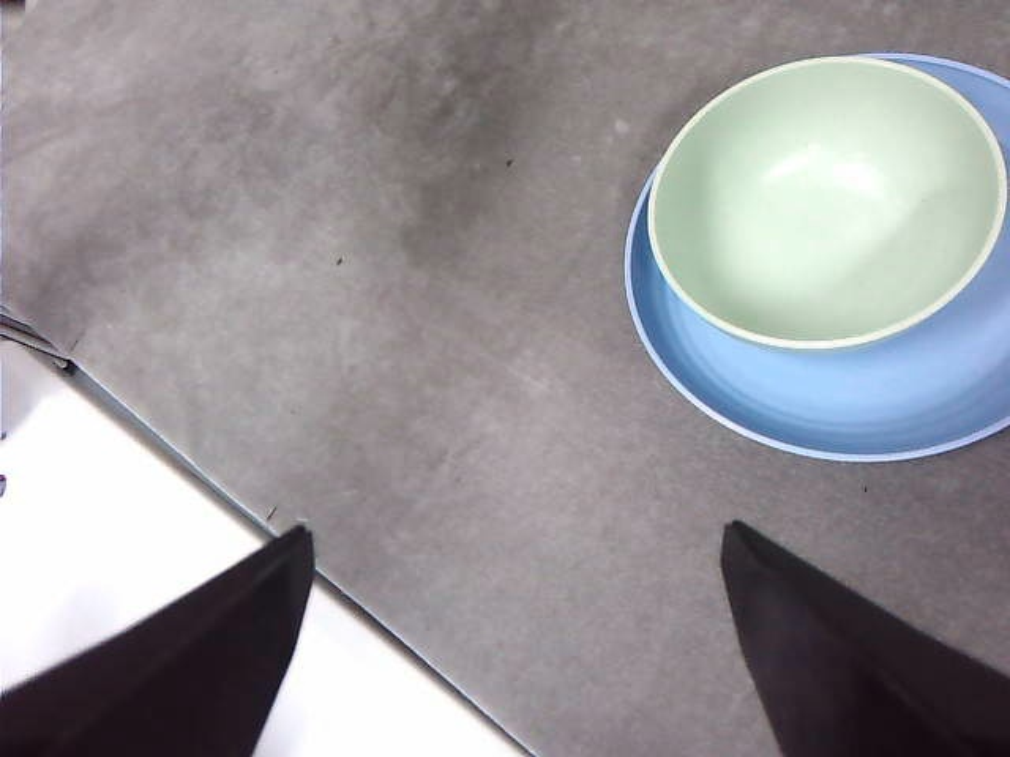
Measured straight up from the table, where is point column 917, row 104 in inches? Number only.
1.7
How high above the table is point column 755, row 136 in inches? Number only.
1.0
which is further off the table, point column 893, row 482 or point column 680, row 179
point column 680, row 179
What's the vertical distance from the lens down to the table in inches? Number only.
13.5
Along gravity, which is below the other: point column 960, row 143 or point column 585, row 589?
point column 585, row 589
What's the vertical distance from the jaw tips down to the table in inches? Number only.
8.8
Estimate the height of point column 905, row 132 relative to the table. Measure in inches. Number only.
1.0
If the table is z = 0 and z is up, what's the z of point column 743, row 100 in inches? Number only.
1.8
